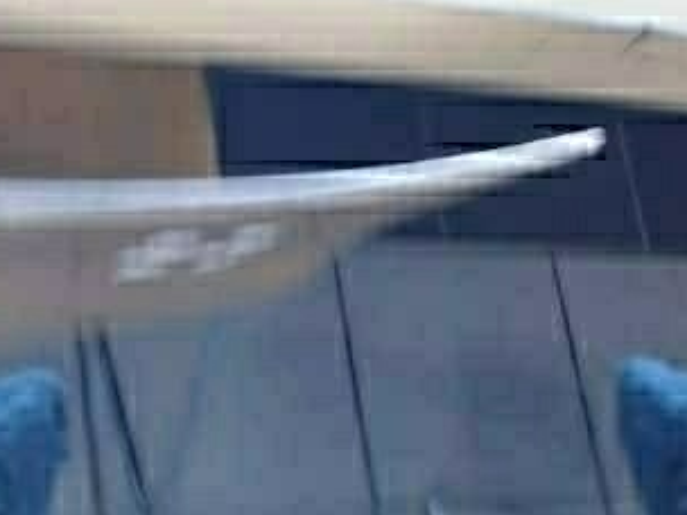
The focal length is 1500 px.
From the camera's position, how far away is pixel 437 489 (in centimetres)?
140.7

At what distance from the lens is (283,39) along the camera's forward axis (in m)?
0.698

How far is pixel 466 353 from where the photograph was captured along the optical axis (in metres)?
1.485

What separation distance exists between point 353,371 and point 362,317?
6.0 cm

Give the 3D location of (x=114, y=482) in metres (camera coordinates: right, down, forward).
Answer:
(-0.198, 0.194, 1.277)

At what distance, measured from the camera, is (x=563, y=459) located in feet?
4.859

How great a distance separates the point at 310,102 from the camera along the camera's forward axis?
59.62 inches

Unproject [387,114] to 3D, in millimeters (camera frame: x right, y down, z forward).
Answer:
(45, -148, 1550)

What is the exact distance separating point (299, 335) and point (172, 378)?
13.7 centimetres

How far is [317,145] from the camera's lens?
4.917 ft

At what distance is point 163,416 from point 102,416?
55 mm

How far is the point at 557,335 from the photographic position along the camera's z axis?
1.543m

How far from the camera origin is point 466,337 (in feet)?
4.896

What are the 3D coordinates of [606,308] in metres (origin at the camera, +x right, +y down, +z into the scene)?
(0.281, 0.054, 1.585)

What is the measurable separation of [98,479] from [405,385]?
1.068 feet

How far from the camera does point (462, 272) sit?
4.992 feet
